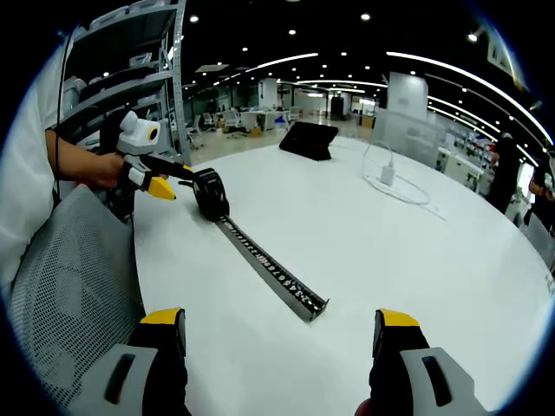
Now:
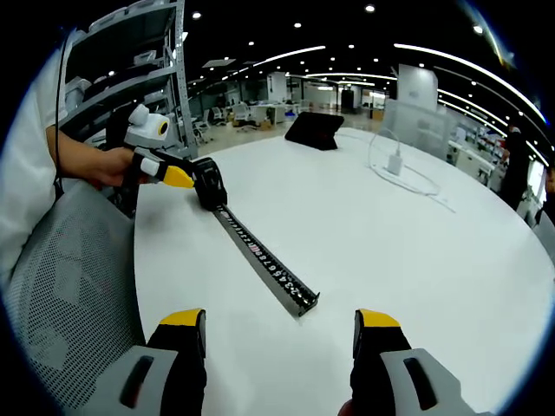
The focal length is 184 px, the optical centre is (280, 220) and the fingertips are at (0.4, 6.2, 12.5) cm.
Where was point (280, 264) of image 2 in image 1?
[289, 274]
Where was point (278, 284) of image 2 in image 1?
[289, 293]
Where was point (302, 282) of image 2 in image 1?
[311, 290]
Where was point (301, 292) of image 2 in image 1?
[311, 299]
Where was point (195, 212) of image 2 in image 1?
[197, 222]
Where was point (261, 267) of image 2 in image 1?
[271, 277]
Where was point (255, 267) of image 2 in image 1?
[264, 277]
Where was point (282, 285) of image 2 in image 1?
[292, 294]
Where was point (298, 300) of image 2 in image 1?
[309, 306]
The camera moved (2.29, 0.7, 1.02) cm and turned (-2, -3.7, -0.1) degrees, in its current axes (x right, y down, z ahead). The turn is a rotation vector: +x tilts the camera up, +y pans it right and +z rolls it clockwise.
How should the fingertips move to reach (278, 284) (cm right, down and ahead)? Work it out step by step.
Match in image 1: (289, 293)
Lens distortion: small
Corrected for the turn = (289, 293) rotated by (2, 3.7, 0.1) degrees = (301, 286)
Shift in x = 301 - 278 = 23 px
Pixels from centre = 301 - 280 = 21 px
Depth = (focal length * move right - pixels from centre * move ahead) / shift = (184 * 2.29 - 21 * 1.02) / 23 = (421.36 - 21.42) / 23 = 399.94 / 23 = 17.4 cm
Right of the camera ≈ -0.2 cm
Down from the camera ≈ 6.4 cm
From the fingertips = (right, down, depth) - fingertips = (-0.2, 6.4, 17.4) - (0.4, 6.2, 12.5) = (-0.6, 0.2, 4.9) cm
Is that point where the fingertips would close? no
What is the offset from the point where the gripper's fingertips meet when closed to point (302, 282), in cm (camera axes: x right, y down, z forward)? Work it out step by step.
Match in image 1: (311, 290)
Lens distortion: small
Corrected for the turn = (311, 290) rotated by (2, 3.7, 0.1) degrees = (323, 284)
Shift in x = 323 - 302 = 21 px
Pixels from centre = 323 - 280 = 43 px
Depth = (focal length * move right - pixels from centre * move ahead) / shift = (184 * 2.29 - 43 * 1.02) / 21 = (421.36 - 43.86) / 21 = 377.5 / 21 = 18.0 cm
Right of the camera ≈ 2.2 cm
Down from the camera ≈ 6.3 cm
From the fingertips = (right, down, depth) - fingertips = (2.2, 6.3, 18.0) - (0.4, 6.2, 12.5) = (1.8, 0.1, 5.5) cm
Is that point where the fingertips would close? no
